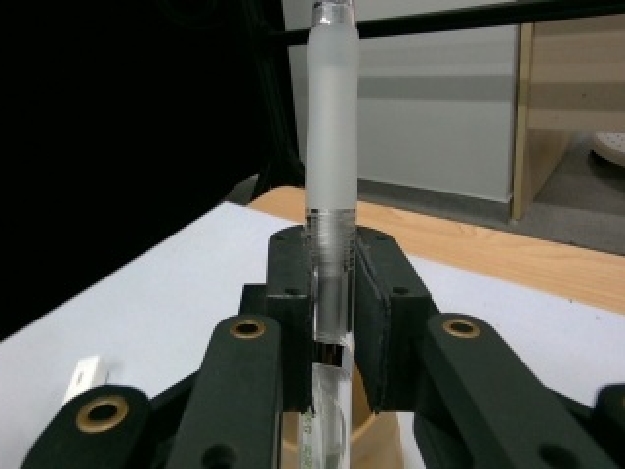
- I need the actual distance from the spot at column 532, row 440 to the spot at column 534, row 354, not the on-screen one.
- About 27.0 centimetres
- I need the actual distance from the spot at column 561, row 178 to the spot at column 395, row 118, not the on-screen one.
- About 67.6 centimetres
- I need the actual distance from the spot at column 485, row 243 to the spot at column 133, row 284, not the on-screen one.
- About 36.2 centimetres
- What's the depth of the spot at column 561, row 178 in this frame?
- About 162.1 centimetres
- Which one's further back, the spot at column 133, row 284 or the spot at column 395, row 118?
- The spot at column 395, row 118
- How much distance separates the camera from the spot at column 526, row 260?
- About 39.2 centimetres
